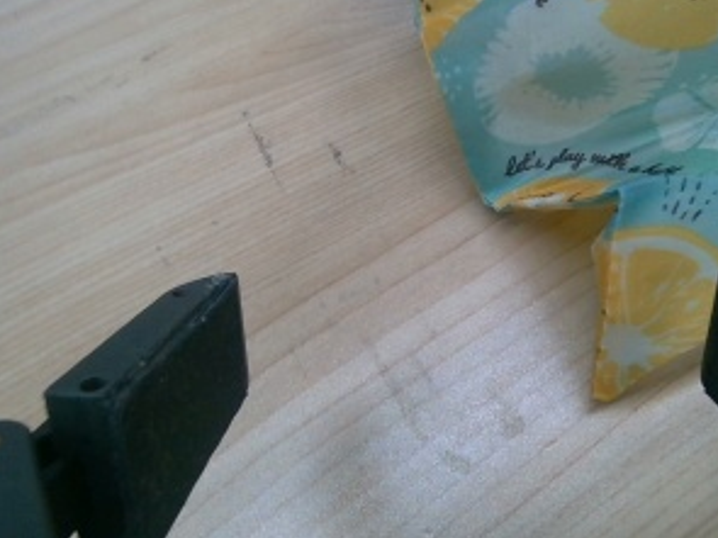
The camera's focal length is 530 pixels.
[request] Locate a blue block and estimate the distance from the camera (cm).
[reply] not in frame
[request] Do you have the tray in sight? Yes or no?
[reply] no
